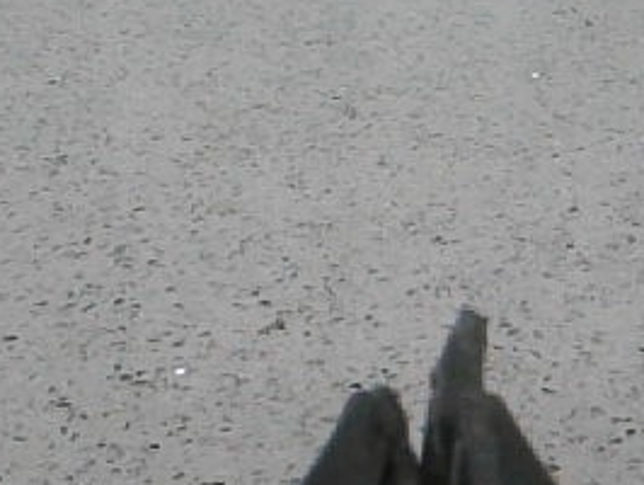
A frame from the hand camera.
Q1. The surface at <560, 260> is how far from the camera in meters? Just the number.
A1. 0.290

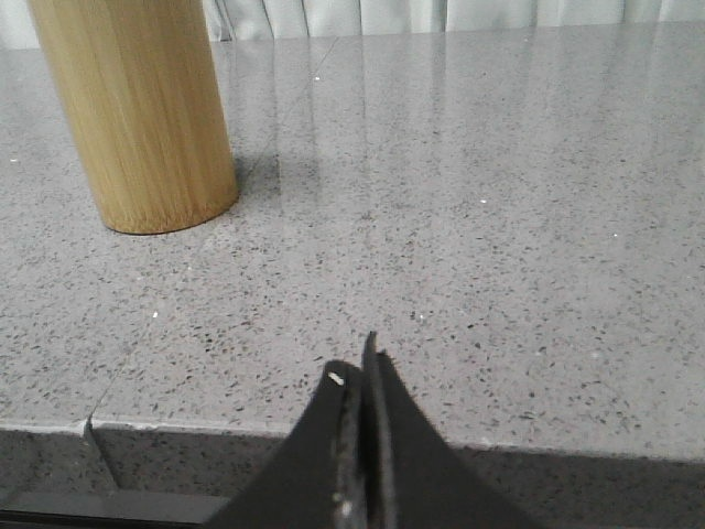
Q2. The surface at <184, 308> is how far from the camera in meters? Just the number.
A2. 0.242

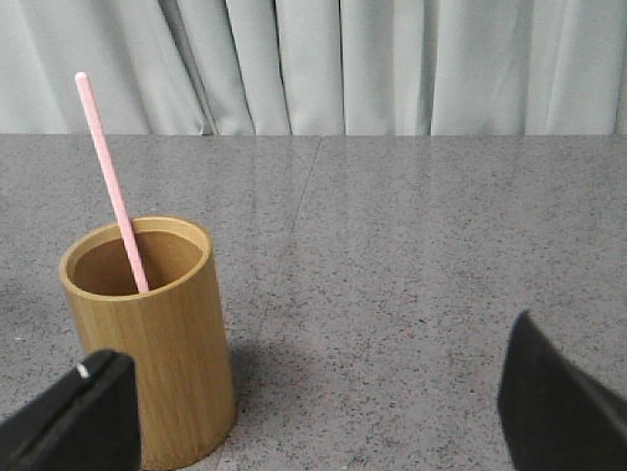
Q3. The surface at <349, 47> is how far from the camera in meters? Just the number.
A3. 0.727

